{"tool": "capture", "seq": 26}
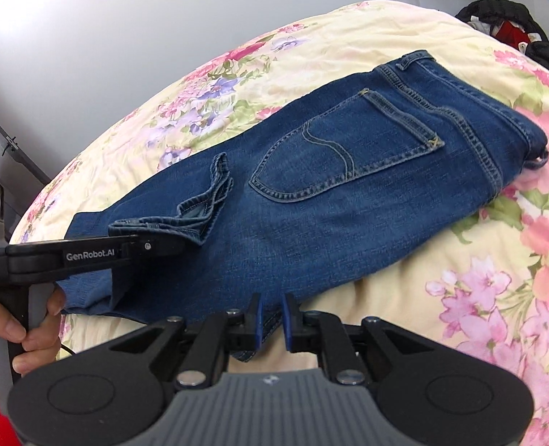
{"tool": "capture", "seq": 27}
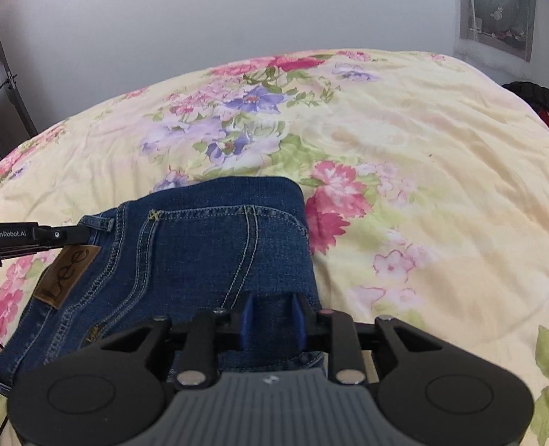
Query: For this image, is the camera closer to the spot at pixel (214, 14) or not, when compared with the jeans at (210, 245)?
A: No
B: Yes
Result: A
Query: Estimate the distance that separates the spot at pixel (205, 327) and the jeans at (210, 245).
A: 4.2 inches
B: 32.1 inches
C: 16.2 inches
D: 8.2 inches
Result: A
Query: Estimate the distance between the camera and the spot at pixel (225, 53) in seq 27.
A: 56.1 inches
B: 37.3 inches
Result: A
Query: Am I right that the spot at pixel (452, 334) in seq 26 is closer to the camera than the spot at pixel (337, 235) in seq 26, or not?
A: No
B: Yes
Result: B
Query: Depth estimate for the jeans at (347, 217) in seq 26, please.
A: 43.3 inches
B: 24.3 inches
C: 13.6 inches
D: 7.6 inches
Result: D
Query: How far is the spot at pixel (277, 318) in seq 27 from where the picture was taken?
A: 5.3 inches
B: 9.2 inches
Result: A
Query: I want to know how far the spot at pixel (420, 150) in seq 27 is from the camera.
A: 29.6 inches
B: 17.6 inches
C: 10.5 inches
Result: C
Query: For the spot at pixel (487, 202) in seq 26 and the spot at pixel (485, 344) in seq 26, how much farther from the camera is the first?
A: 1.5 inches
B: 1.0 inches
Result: A
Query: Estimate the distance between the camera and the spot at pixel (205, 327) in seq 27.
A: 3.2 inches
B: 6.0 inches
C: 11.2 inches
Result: A
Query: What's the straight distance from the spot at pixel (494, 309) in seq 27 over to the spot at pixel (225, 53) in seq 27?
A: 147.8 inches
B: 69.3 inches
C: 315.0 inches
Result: B
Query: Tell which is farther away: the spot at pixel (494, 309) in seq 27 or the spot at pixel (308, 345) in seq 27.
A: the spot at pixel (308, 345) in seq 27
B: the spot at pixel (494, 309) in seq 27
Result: B
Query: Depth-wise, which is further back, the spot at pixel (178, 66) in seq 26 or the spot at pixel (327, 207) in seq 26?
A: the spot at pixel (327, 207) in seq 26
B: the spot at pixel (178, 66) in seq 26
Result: B
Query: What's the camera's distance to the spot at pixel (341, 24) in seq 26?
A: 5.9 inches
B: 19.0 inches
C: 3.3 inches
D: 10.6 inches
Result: B
